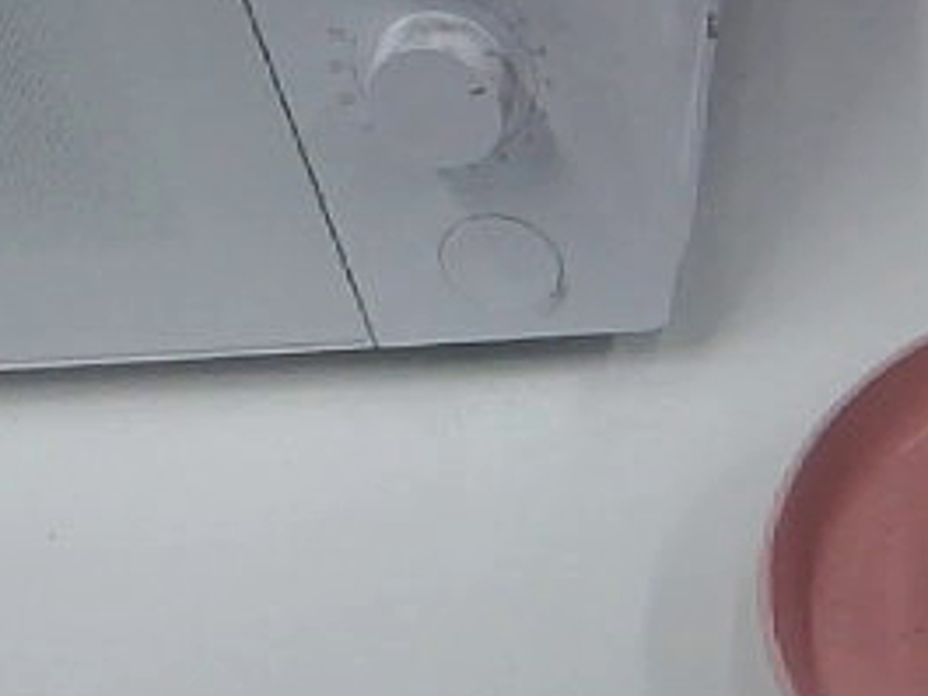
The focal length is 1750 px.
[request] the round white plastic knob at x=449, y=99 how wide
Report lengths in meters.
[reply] That'd be about 0.040 meters.
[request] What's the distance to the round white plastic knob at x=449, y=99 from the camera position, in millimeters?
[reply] Looks like 446 millimeters.
